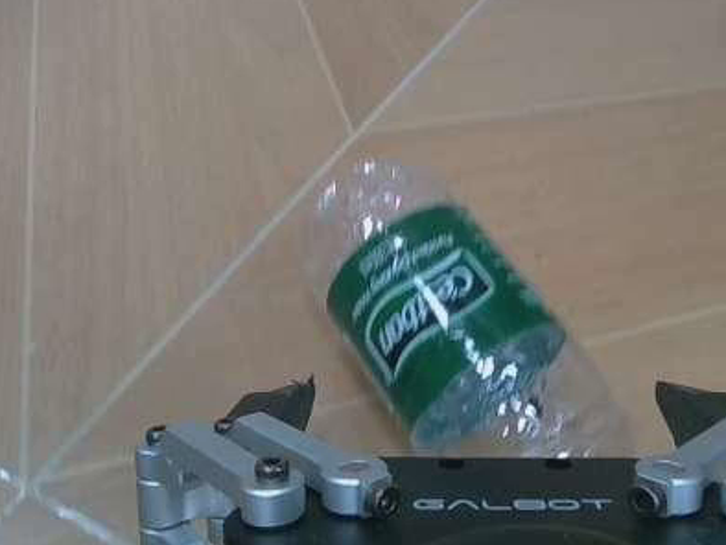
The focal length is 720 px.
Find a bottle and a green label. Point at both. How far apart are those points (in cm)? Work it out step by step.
Bottle: pixel (480, 371), depth ≈ 22.4 cm
Green label: pixel (400, 306), depth ≈ 23.6 cm
Offset across the image ≈ 3.2 cm
Depth offset = 23.6 - 22.4 = 1.2 cm
Total distance = √(offset across the image² + depth offset²) = √(3.2² + 1.2²) = 3.4 cm
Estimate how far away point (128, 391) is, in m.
0.267
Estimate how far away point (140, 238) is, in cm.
31.3
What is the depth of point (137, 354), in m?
0.277
